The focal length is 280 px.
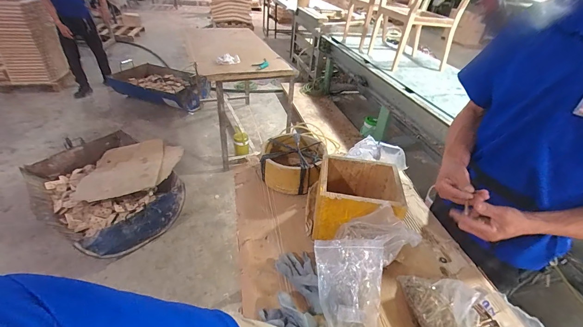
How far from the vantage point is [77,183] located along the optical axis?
2.064m

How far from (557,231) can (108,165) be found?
2540mm

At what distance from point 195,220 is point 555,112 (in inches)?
74.83

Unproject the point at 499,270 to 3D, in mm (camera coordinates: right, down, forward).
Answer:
(560, 289, 760)

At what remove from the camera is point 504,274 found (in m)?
0.761

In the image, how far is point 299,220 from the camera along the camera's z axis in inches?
32.55

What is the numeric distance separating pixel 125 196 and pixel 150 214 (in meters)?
0.271

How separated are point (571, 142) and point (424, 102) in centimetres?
165.4

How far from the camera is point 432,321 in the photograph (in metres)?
0.598

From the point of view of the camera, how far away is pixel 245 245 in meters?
0.773

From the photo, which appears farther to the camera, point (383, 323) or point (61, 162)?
point (61, 162)

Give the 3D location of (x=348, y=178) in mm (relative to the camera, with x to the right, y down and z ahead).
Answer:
(173, 44, 854)

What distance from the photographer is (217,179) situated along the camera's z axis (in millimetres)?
2309

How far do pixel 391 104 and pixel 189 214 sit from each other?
1884mm

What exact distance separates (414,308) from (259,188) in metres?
0.549

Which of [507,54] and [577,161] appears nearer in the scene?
[577,161]

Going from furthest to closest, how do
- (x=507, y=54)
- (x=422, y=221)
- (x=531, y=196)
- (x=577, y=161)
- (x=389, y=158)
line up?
(x=389, y=158) → (x=422, y=221) → (x=507, y=54) → (x=531, y=196) → (x=577, y=161)

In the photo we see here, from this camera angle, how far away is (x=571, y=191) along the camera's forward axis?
2.000 ft

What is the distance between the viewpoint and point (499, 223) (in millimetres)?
592

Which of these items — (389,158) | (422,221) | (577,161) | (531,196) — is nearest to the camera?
(577,161)

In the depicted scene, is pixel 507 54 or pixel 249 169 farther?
pixel 249 169

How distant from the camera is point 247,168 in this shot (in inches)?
41.00

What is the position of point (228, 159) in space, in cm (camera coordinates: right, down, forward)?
(-53.4, -3.4, 240.7)
